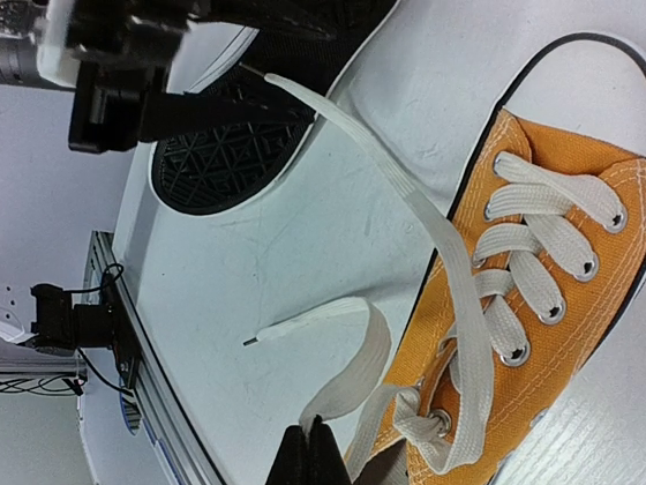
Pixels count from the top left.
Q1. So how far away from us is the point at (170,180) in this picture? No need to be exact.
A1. Approximately 28 cm.

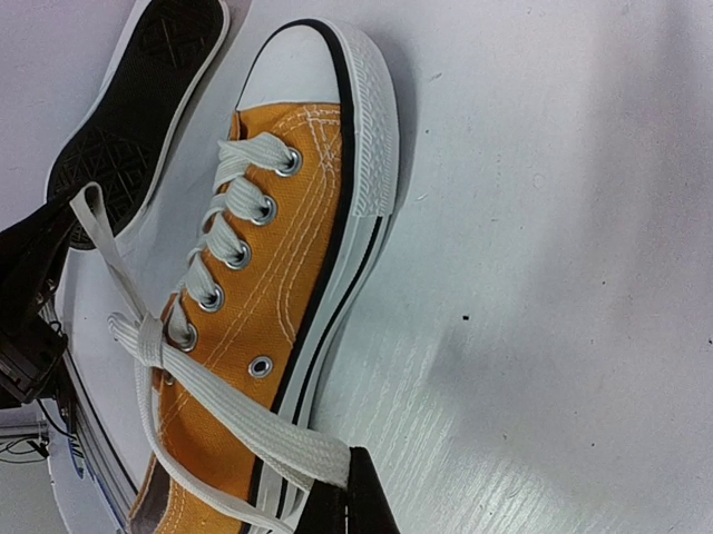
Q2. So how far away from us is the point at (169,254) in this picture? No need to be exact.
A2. Approximately 26 cm.

